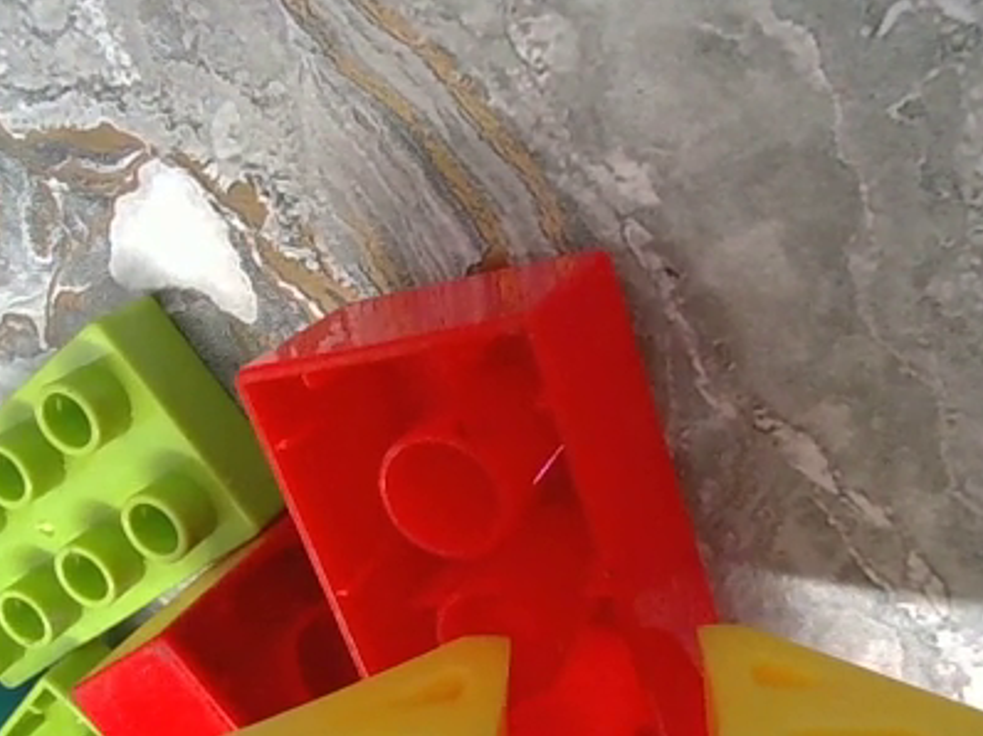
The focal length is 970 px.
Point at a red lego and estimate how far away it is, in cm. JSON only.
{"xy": [460, 433], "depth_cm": 8.3}
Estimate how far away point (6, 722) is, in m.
0.144
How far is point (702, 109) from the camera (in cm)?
9.0
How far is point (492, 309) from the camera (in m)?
0.082
